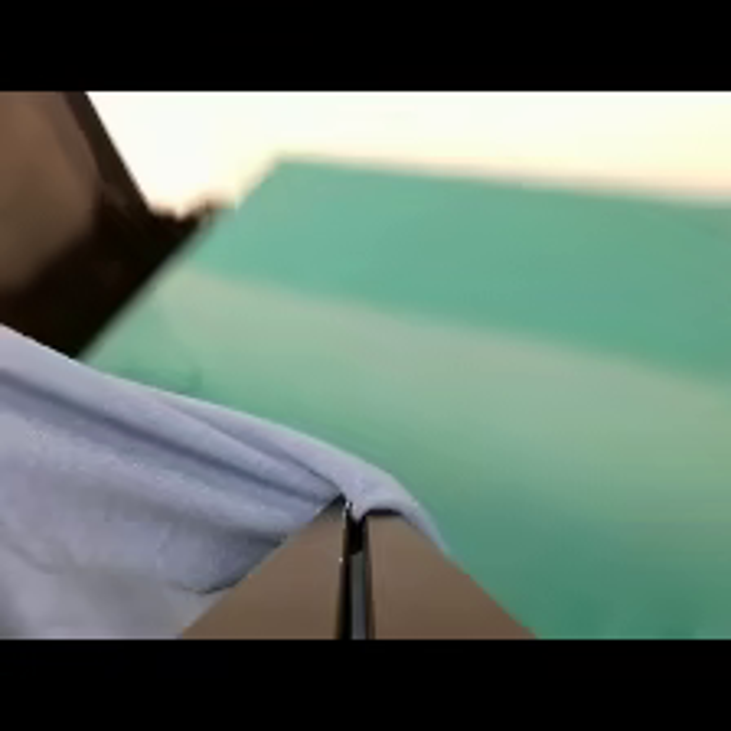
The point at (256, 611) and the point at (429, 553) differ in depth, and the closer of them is the point at (256, 611).
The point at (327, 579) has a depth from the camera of 123 mm.
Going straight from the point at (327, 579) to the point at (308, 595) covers 7 mm.
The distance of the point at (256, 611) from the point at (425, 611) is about 26 mm.
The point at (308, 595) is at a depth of 117 mm.
